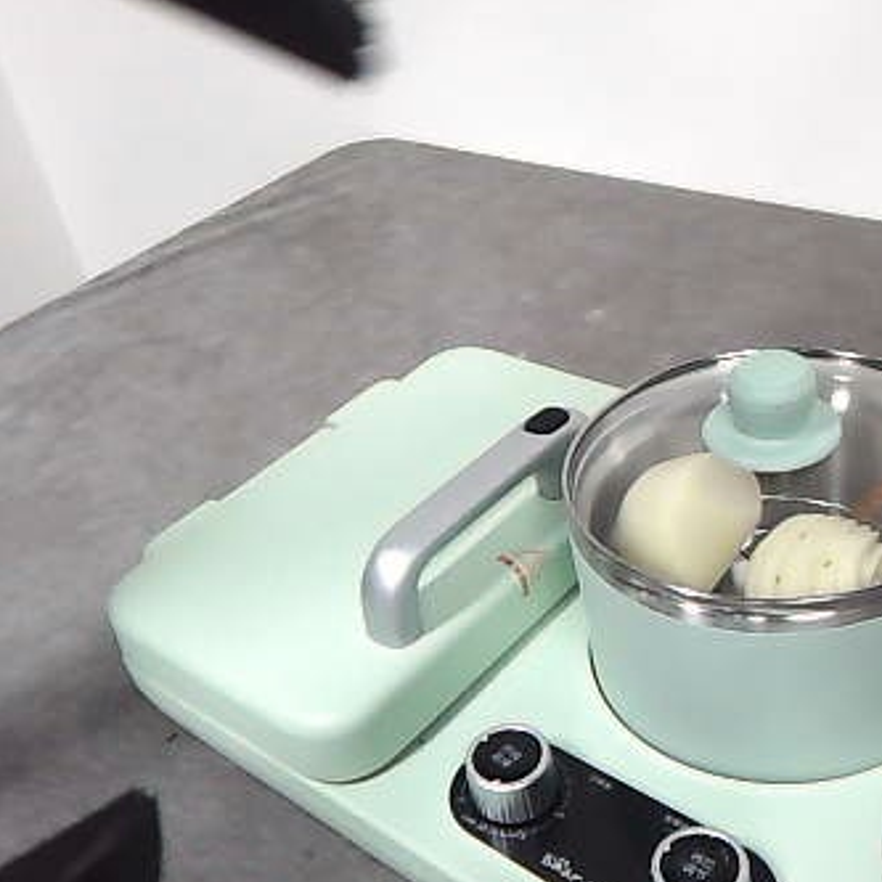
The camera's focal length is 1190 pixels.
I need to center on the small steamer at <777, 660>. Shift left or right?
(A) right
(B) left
(A) right
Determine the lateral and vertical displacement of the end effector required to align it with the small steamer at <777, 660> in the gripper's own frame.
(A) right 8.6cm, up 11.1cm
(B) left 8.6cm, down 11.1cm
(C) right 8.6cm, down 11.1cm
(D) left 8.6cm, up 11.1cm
(C) right 8.6cm, down 11.1cm
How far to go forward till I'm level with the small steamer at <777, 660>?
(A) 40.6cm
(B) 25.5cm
(B) 25.5cm
